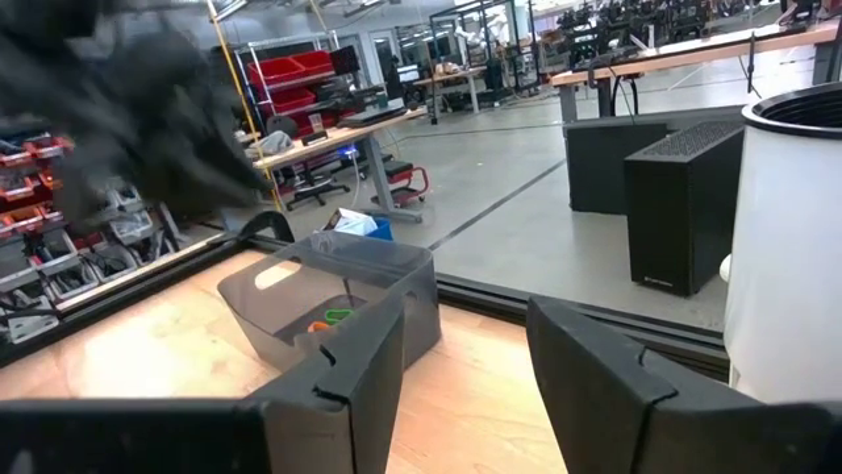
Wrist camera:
Q1. Is the white cylinder near (784, 287) located at the right of the gripper, in this picture? Yes or no?
A1. Yes

Q2. Depth of the bin near (344, 277) from the viewer? A rough figure will do.
A2. 20 in

Q3. Determine whether the bin near (344, 277) is positioned to the right of the gripper in the frame. Yes or no?
A3. No

